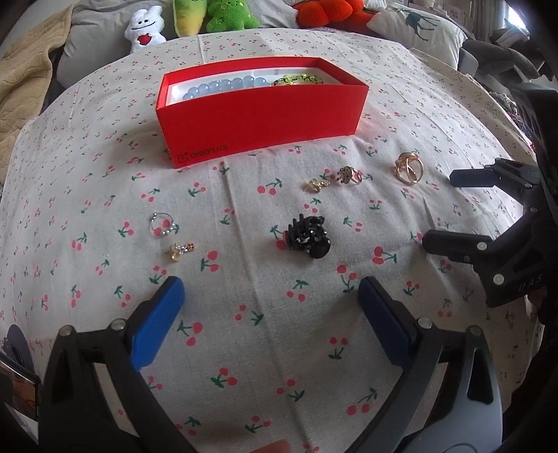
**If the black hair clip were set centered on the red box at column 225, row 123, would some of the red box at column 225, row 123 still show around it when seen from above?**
Yes

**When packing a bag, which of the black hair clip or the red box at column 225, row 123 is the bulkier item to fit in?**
The red box

